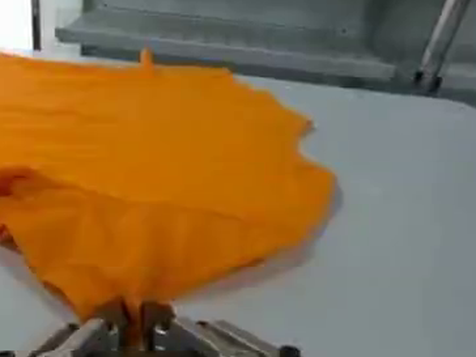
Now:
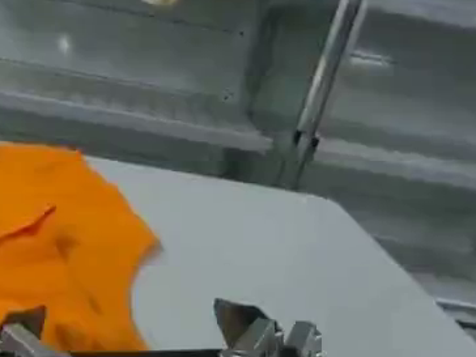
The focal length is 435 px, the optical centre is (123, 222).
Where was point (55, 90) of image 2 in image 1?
[177, 33]
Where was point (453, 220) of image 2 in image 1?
out of view
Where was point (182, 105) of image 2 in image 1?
[299, 40]
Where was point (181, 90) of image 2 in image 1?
[296, 27]
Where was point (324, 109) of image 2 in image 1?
[459, 30]
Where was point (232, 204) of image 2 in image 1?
[365, 109]
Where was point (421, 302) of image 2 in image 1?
out of view
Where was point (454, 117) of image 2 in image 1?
out of view
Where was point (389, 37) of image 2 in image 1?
out of view
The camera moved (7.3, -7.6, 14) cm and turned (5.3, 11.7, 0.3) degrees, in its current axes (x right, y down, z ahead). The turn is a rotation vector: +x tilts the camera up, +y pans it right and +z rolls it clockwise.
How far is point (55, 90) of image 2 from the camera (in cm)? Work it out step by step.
In image 1: (177, 33)
Lens distortion: small
With the camera's turn undone = (177, 33) rotated by (-5.3, -11.7, -0.3) degrees = (87, 80)
Parallax in x = 87 - 55 = 32 px
Pixels from centre = 87 - 123 = -36 px
Depth = (focal length * move right - pixels from centre * move ahead) / parallax = (435 * 7.3 - (-36) * 14) / 32 = (3175.5 - (-504)) / 32 = 3679.5 / 32 = 115.0 cm
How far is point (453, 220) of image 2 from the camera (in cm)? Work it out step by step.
In image 1: out of view, so can't triangulate
Estimated depth ≈ 151.4 cm
